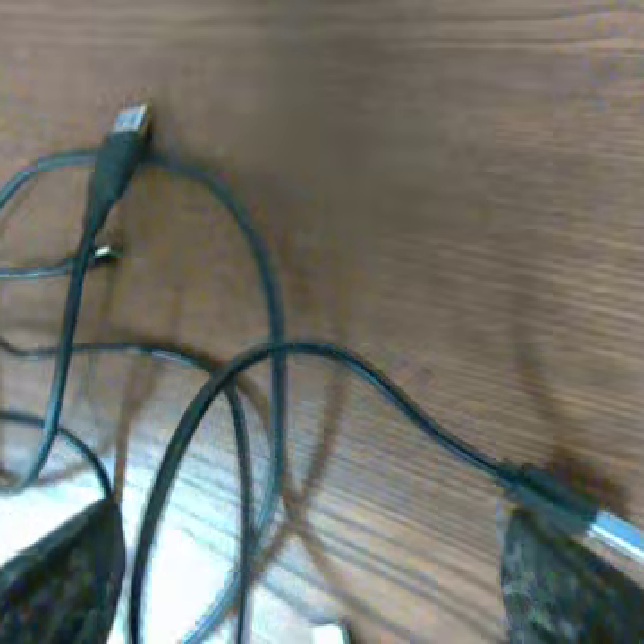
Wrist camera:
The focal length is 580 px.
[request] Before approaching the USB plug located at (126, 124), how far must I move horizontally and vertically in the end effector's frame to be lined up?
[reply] left 7.0 centimeters, up 4.9 centimeters
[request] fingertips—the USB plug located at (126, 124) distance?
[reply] 16.9 centimeters
